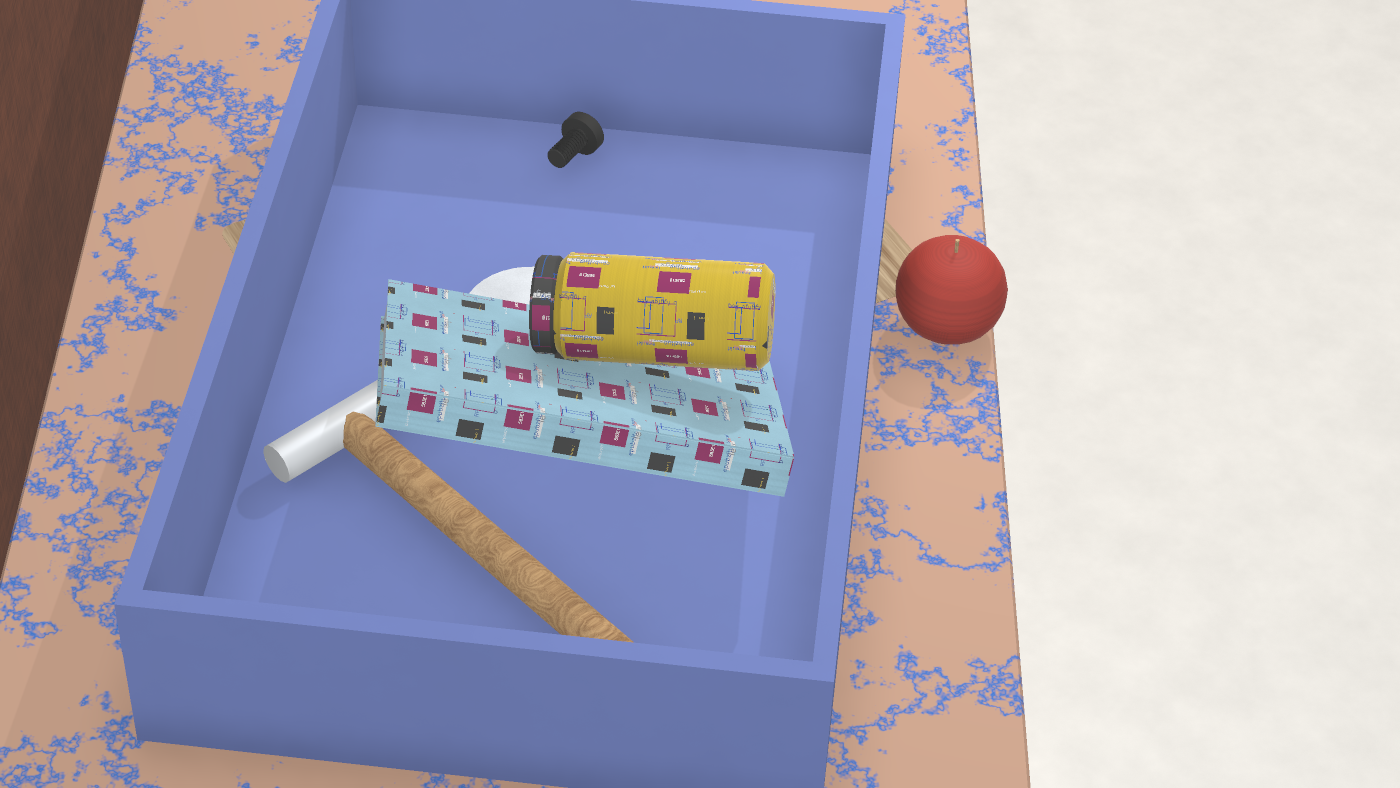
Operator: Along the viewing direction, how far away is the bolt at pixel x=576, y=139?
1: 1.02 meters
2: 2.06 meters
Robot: 2
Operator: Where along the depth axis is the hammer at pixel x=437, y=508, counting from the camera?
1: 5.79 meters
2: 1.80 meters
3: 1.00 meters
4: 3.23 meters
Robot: 2
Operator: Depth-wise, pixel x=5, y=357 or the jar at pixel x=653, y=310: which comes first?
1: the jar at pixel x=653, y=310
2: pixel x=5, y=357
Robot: 1
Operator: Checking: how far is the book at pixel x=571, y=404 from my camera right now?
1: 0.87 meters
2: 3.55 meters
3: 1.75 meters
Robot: 3
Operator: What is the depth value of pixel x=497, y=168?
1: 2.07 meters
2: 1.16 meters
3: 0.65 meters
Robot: 1
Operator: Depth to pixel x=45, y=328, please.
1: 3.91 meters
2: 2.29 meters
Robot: 2
